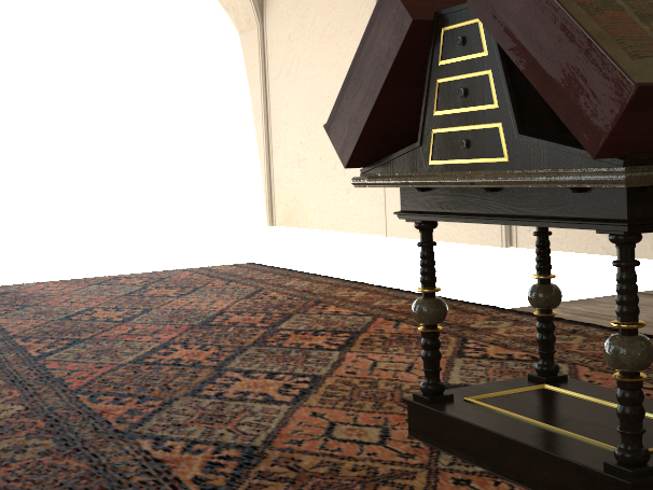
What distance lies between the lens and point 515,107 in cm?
329

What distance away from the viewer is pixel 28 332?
7.51 meters

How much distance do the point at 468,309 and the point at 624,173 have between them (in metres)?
5.04

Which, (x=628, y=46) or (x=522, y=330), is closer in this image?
(x=628, y=46)

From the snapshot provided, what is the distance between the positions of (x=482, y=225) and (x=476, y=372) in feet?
26.9

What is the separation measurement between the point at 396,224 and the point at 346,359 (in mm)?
9679

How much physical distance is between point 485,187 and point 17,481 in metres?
2.20

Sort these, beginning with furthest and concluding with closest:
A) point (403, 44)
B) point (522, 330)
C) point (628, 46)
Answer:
point (522, 330) → point (403, 44) → point (628, 46)

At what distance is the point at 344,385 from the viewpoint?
5.33 m

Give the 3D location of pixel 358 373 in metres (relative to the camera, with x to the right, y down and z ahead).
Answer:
(0.18, 0.75, 5.62)

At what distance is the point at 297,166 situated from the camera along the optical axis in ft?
61.9

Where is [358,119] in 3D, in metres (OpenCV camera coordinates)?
(0.13, -0.53, 4.04)

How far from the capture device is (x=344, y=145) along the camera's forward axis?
4.17 metres

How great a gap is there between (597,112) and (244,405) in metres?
2.75

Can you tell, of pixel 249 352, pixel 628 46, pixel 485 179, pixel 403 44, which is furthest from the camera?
pixel 249 352

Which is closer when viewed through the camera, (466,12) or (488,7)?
(488,7)

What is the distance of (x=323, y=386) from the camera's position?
5322 millimetres

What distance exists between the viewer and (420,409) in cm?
419

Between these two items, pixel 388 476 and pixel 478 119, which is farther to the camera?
pixel 388 476

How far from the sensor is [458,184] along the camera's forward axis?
356 cm

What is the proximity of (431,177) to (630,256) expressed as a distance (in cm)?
86

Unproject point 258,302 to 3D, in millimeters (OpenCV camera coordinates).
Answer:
(-626, 519, 8712)

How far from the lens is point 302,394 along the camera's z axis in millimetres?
5143
